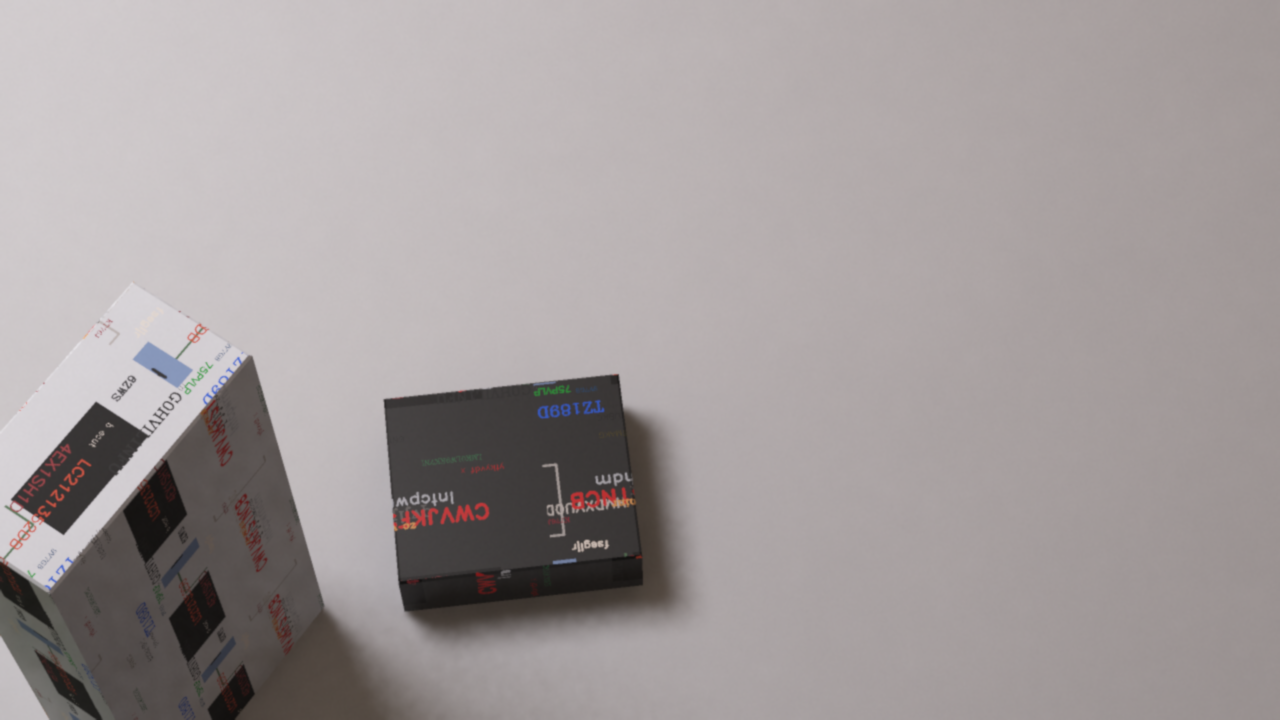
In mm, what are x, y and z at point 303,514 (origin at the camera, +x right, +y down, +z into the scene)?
(-110, 50, 866)

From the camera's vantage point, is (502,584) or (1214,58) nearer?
(502,584)

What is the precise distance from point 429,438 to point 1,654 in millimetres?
152

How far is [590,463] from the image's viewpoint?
0.848 meters

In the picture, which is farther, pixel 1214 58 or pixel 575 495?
pixel 1214 58

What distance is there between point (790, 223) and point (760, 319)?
0.039 m

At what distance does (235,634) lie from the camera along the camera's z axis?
2.607 ft

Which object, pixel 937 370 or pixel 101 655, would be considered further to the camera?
pixel 937 370

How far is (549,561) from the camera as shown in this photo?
2.730ft

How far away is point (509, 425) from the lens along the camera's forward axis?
855 millimetres

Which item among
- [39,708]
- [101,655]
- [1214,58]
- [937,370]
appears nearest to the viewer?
[101,655]

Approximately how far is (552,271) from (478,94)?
0.078 m

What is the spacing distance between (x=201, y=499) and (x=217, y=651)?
8.5 centimetres

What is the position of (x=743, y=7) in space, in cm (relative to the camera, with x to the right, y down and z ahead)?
(3.7, -12.7, 96.0)

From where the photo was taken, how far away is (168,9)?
0.961 meters

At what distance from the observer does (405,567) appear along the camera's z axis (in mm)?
832

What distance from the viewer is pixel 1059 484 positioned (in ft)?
2.853

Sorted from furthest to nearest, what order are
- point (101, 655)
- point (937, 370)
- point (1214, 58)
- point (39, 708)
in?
point (1214, 58) > point (937, 370) > point (39, 708) > point (101, 655)

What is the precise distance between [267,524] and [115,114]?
0.230 meters

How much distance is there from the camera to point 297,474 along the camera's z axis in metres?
0.873

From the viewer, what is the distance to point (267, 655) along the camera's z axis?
82.8cm

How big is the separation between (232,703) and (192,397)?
0.531 feet

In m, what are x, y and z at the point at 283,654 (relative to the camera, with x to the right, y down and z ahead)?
(-0.113, 0.093, 0.840)
